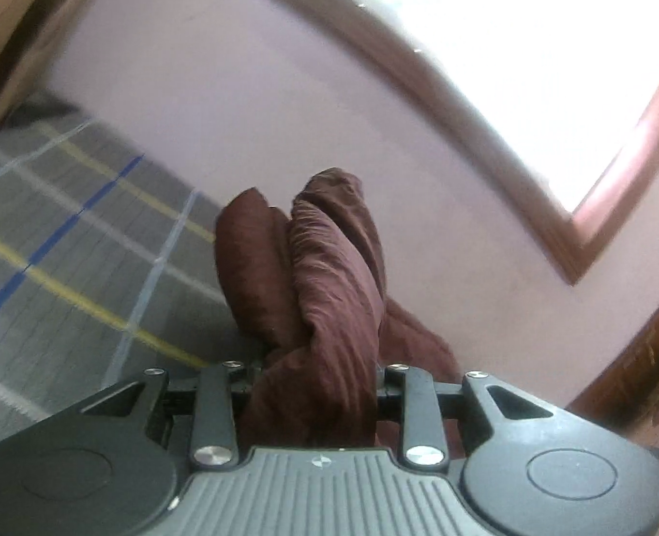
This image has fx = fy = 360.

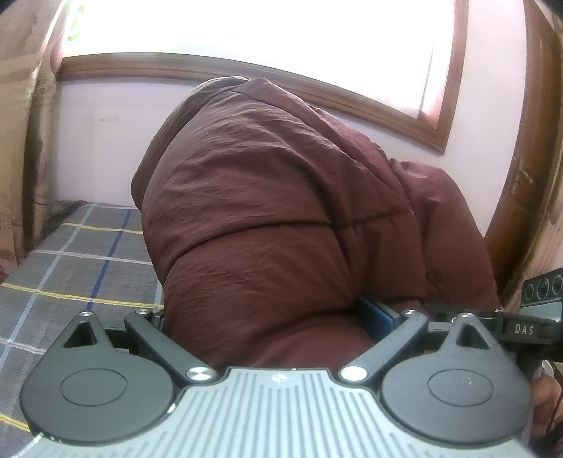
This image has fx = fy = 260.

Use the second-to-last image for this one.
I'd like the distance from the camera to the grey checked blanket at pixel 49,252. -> 240 millimetres
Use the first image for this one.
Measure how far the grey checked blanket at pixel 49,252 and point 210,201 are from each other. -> 310 millimetres
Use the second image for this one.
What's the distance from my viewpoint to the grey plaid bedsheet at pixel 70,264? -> 286 millimetres
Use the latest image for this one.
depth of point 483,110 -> 608 millimetres
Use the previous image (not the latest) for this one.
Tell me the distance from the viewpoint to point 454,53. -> 546 millimetres
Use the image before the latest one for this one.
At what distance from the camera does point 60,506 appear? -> 39 millimetres
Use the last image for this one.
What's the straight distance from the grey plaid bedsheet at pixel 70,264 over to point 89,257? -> 33 millimetres
